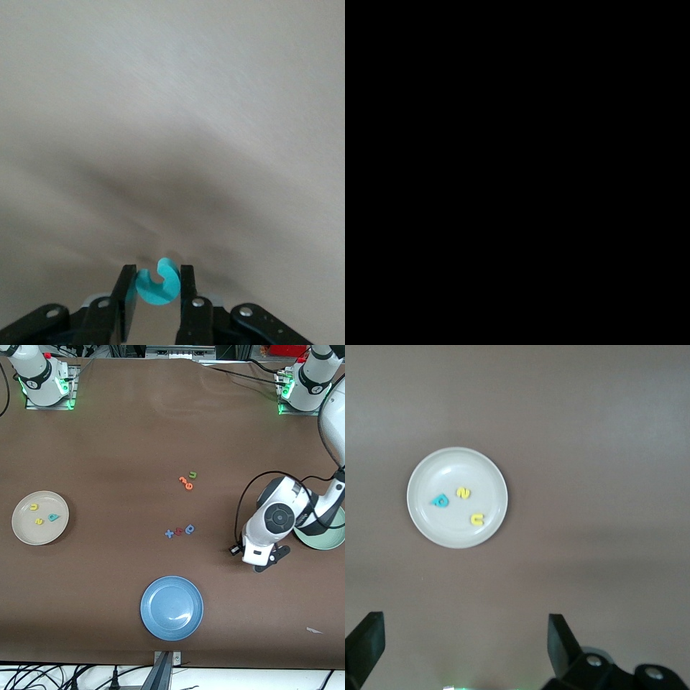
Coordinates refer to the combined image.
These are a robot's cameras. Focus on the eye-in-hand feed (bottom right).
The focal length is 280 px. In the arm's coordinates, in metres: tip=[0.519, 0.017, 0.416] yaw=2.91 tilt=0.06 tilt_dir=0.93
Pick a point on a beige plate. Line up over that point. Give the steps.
Beige plate: pixel (457, 497)
Spot straight below the gripper: (484, 512)
Error right in the image ≈ -0.055 m
Error up in the image ≈ 0.030 m
Image right, in the arm's axes = (cos(yaw), sin(yaw)) = (cos(2.91), sin(2.91)) = (-0.973, 0.230)
Image up, in the arm's axes = (-sin(yaw), cos(yaw)) = (-0.230, -0.973)
Move = error right × image right + error up × image up = -0.055 × (-0.973, 0.230) + 0.030 × (-0.230, -0.973) = (0.047, -0.042) m
New position = tip + move = (0.519, 0.017) + (0.047, -0.042) = (0.566, -0.025) m
Length of the move = √(0.047² + (-0.042)²) = 0.063 m
Lined up before moving (within 0.02 m)? 0.063 ≥ 0.02, so no
